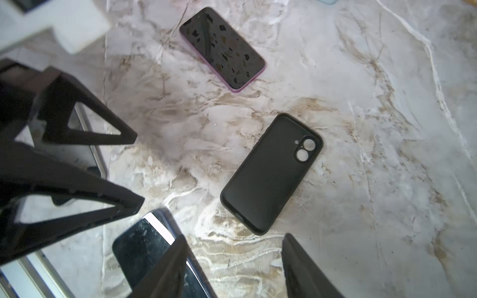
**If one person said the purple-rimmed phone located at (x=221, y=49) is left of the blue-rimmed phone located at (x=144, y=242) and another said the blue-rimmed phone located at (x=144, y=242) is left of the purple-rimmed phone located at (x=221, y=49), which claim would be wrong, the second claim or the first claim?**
The first claim.

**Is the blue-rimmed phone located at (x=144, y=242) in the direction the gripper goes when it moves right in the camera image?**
No.

